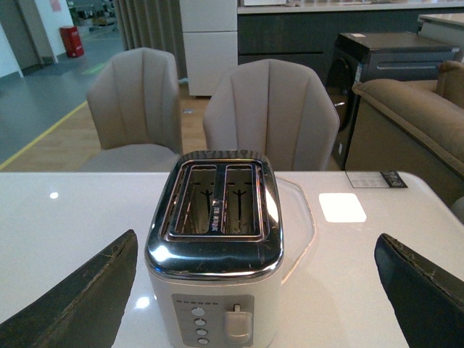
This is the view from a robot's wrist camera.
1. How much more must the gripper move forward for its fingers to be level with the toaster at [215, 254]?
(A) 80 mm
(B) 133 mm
B
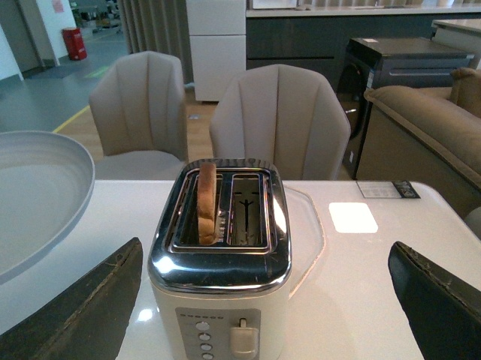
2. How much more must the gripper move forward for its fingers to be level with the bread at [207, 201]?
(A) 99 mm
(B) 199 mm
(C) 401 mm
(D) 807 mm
B
